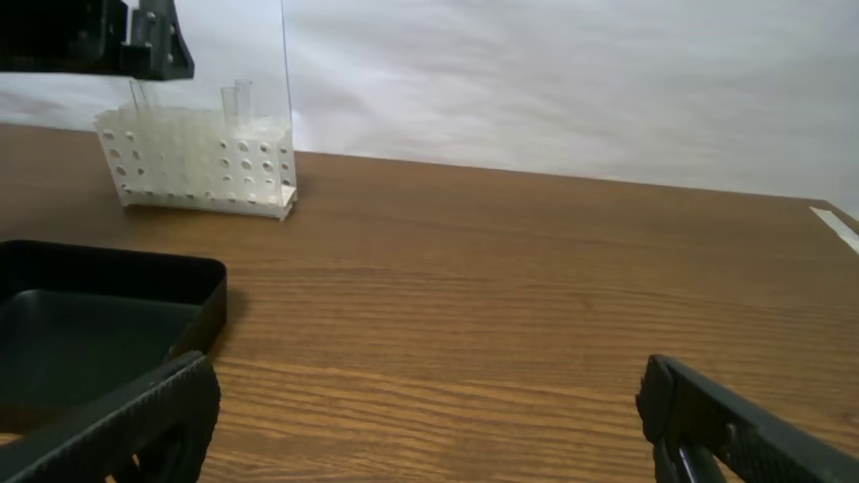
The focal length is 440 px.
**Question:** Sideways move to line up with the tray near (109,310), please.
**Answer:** 24.8 cm to the left

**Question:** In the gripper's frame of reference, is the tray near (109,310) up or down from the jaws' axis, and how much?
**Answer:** 12.9 cm down

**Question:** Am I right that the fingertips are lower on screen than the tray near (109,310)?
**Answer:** yes

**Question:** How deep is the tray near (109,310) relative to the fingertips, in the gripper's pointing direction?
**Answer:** 19.3 cm

